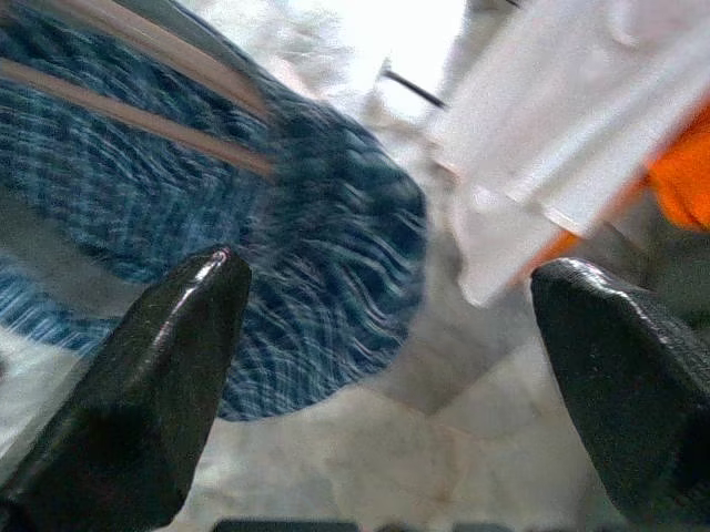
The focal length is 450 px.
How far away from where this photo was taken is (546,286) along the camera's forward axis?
95 millimetres

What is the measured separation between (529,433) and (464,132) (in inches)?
24.23

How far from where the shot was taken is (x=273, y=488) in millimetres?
765

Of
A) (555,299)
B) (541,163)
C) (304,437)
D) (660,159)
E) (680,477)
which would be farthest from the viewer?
(304,437)

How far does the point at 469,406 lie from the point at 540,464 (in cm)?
17.7

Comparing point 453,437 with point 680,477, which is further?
point 453,437

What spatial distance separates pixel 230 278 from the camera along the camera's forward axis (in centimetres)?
8.8

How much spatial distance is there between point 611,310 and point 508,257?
0.74 meters

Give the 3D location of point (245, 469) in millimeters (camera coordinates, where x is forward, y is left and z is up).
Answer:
(763, 186, -351)

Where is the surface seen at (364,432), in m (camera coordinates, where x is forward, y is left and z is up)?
(0.846, -0.017, -0.320)

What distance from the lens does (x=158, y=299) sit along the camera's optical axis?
0.233 feet

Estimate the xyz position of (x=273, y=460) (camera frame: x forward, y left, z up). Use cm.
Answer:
(78.3, 14.2, -34.5)

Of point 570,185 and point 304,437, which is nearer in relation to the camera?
point 570,185

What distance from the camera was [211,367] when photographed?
7.8cm

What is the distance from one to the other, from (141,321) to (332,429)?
82.3 centimetres

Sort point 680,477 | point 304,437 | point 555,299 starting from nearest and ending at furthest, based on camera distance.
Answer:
1. point 680,477
2. point 555,299
3. point 304,437

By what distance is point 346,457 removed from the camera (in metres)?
0.82

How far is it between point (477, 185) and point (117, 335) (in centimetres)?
81.8

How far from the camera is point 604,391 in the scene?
7.7 centimetres

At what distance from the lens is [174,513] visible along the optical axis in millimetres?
70

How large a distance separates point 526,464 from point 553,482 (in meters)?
0.06

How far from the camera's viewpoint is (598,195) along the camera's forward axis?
572 mm

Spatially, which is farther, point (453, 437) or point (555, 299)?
point (453, 437)
